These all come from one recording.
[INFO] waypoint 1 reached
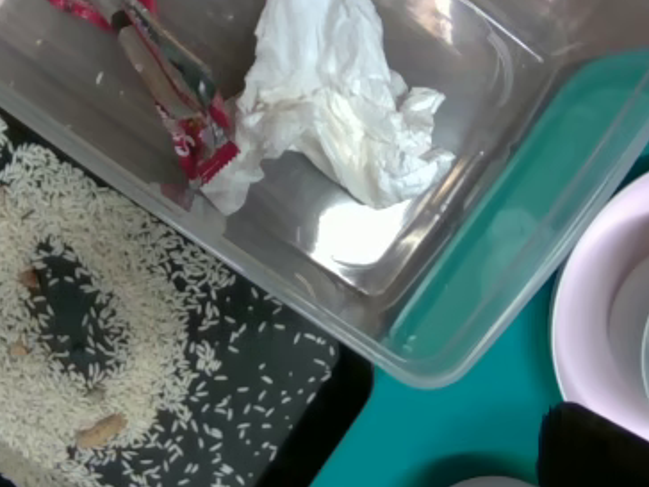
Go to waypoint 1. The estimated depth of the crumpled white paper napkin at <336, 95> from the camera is 26.3 cm.
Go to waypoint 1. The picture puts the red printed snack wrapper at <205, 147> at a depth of 26.8 cm.
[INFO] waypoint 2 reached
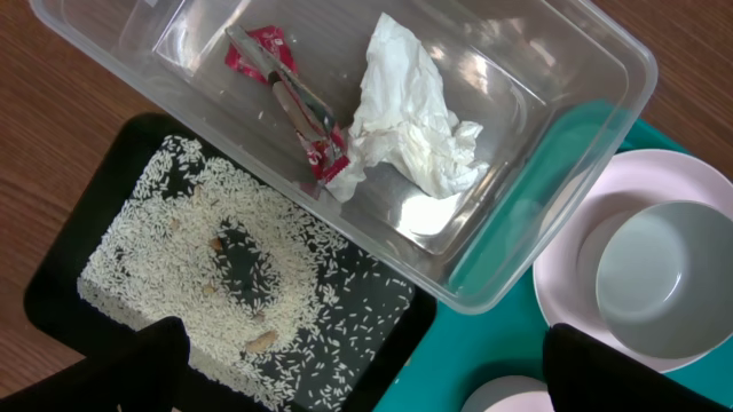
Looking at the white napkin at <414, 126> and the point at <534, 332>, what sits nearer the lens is the white napkin at <414, 126>.
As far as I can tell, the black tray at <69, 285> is 31.1 cm from the camera.
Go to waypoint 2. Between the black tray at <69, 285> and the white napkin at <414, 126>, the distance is 31.5 cm.
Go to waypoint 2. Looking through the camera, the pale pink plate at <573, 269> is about 30.9 cm away.
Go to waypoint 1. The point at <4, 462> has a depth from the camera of 30.9 cm.
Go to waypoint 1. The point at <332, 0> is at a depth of 25.1 cm.
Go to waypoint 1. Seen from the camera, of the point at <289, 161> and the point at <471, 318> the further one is the point at <289, 161>.
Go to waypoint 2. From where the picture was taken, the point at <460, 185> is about 28.2 cm away.
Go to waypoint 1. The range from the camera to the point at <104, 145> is 27.3 cm.
